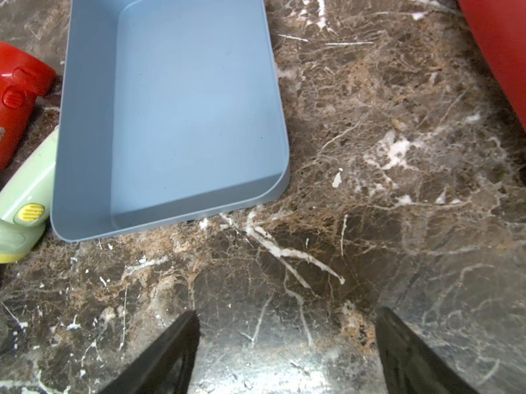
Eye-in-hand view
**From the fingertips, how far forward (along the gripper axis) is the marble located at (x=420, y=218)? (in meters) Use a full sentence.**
Along where the gripper points, the separation between its tips and the marble located at (x=420, y=218) is 0.067 meters.

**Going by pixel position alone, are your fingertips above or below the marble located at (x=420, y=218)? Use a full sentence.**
The fingertips appear below the marble located at (x=420, y=218) in the picture.

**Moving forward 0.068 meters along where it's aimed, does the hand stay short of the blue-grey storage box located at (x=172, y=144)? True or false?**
True

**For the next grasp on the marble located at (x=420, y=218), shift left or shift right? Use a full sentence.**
Relative to the gripper, the marble located at (x=420, y=218) is on the right.

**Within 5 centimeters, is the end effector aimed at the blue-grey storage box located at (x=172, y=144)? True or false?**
False

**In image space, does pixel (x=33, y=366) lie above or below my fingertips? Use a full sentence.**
Pixel (x=33, y=366) appears below the fingertips in the 2D image.

